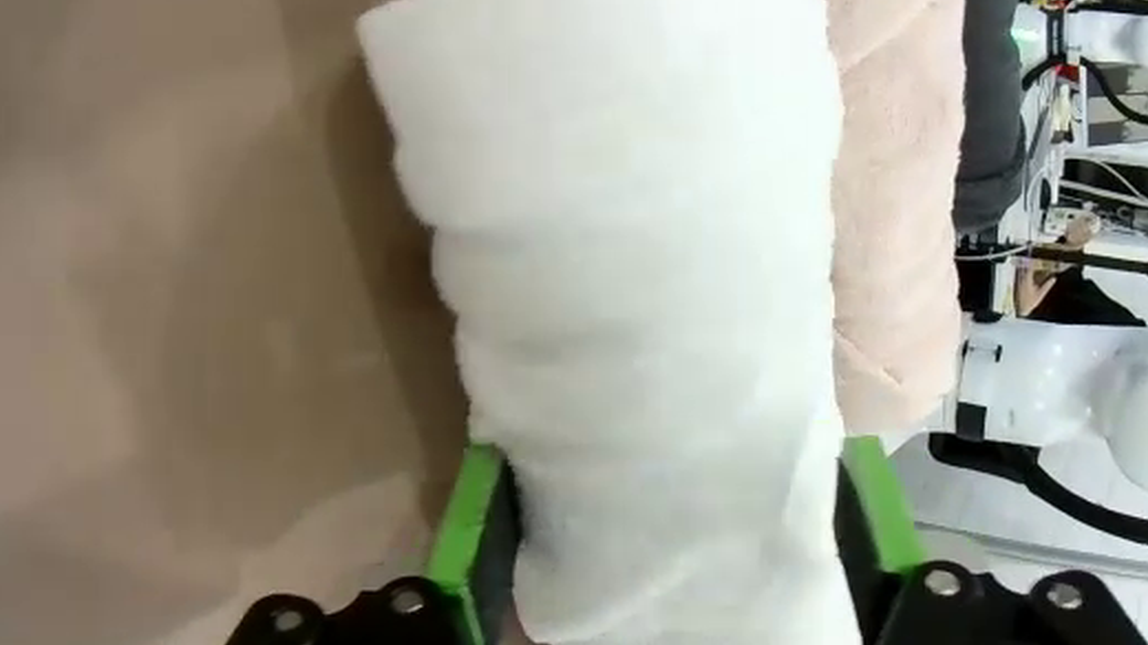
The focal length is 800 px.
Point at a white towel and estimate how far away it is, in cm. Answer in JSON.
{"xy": [610, 98], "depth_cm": 10.8}
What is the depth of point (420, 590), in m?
0.100
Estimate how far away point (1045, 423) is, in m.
0.601
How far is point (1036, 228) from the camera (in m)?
2.108
